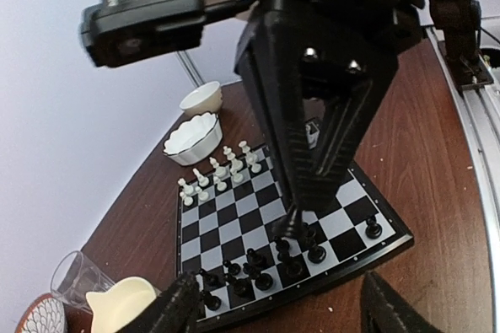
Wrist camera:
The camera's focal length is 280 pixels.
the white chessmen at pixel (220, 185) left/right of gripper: left
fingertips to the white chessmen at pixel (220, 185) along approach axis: 0.30 metres
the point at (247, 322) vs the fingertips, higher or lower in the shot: lower
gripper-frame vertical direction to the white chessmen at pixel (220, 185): down
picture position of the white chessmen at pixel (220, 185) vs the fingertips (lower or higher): higher
